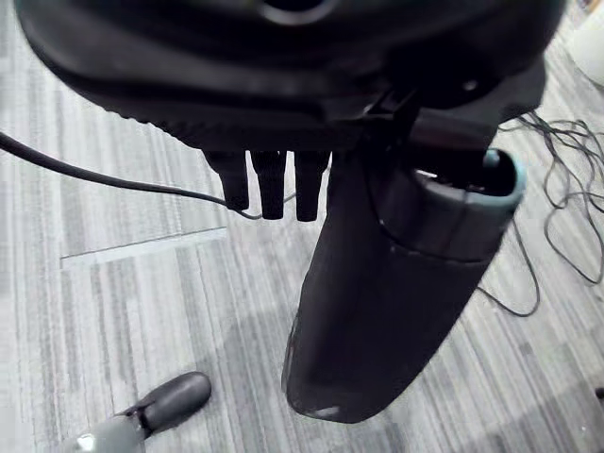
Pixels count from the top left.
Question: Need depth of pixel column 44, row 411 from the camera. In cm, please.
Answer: 50.5 centimeters.

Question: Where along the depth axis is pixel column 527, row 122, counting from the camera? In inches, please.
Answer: 44.3 inches.

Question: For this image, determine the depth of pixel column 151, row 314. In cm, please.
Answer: 59.5 centimeters.

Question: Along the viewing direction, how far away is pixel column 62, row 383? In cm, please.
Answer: 52.5 centimeters.

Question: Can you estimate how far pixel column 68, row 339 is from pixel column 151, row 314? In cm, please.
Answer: 14.2 centimeters.

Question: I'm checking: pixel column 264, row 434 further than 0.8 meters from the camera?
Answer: No.

